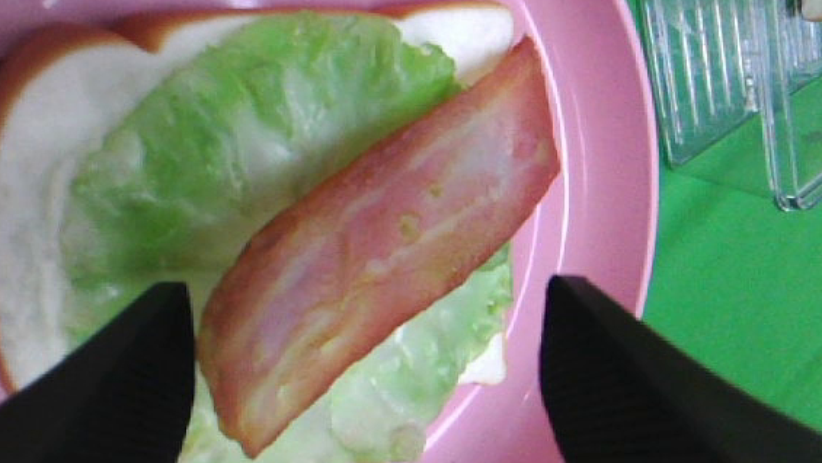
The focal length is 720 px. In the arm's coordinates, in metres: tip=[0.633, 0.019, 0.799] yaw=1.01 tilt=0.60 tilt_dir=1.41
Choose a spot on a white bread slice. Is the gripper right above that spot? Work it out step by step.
White bread slice: pixel (66, 86)
Where the gripper would land: (286, 280)
Gap right in the picture ≈ -0.036 m
Gap up in the picture ≈ 0.037 m
Picture right, in the arm's axes = (cos(yaw), sin(yaw)) = (cos(1.01), sin(1.01)) = (0.532, 0.847)
Picture up, in the arm's axes = (-sin(yaw), cos(yaw)) = (-0.847, 0.532)
Move = gap right × picture right + gap up × picture up = -0.036 × (0.532, 0.847) + 0.037 × (-0.847, 0.532) = (-0.050, -0.011) m
Goal = tip + move = (0.633, 0.019) + (-0.050, -0.011) = (0.583, 0.008) m
Length of the move = √((-0.050)² + (-0.011)²) = 0.051 m
Lined up (within 0.02 m)? 0.051 ≥ 0.02, so no
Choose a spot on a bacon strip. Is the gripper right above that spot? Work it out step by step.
Bacon strip: pixel (392, 232)
Where the gripper would land: (286, 280)
Gap right in the picture ≈ 0.029 m
Gap up in the picture ≈ 0.005 m
Picture right, in the arm's axes = (cos(yaw), sin(yaw)) = (cos(1.01), sin(1.01)) = (0.532, 0.847)
Picture up, in the arm's axes = (-sin(yaw), cos(yaw)) = (-0.847, 0.532)
Move = gap right × picture right + gap up × picture up = 0.029 × (0.532, 0.847) + 0.005 × (-0.847, 0.532) = (0.011, 0.027) m
Goal = tip + move = (0.633, 0.019) + (0.011, 0.027) = (0.644, 0.046) m
Length of the move = √(0.011² + 0.027²) = 0.029 m
Lined up (within 0.02 m)? 0.029 ≥ 0.02, so no
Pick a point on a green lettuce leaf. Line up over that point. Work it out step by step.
Green lettuce leaf: pixel (282, 104)
Where the gripper would land: (286, 280)
Gap right in the picture ≈ 0.004 m
Gap up in the picture ≈ 0.035 m
Picture right, in the arm's axes = (cos(yaw), sin(yaw)) = (cos(1.01), sin(1.01)) = (0.532, 0.847)
Picture up, in the arm's axes = (-sin(yaw), cos(yaw)) = (-0.847, 0.532)
Move = gap right × picture right + gap up × picture up = 0.004 × (0.532, 0.847) + 0.035 × (-0.847, 0.532) = (-0.028, 0.022) m
Goal = tip + move = (0.633, 0.019) + (-0.028, 0.022) = (0.605, 0.041) m
Length of the move = √((-0.028)² + 0.022²) = 0.036 m
Already lined up (within 0.02 m)? 0.036 ≥ 0.02, so no
